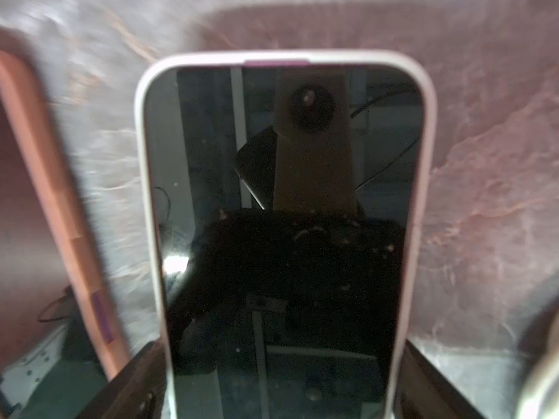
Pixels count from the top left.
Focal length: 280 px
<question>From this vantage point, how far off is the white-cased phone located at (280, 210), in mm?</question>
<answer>around 94 millimetres</answer>
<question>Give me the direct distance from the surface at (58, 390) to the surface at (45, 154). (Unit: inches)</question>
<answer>around 4.0 inches</answer>
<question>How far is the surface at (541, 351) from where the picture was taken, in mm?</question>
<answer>around 105 millimetres</answer>
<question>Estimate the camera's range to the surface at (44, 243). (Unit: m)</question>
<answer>around 0.110 metres</answer>
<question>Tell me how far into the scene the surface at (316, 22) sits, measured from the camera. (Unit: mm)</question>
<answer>around 85 millimetres</answer>
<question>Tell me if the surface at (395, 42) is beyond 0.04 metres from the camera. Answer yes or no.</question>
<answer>yes</answer>
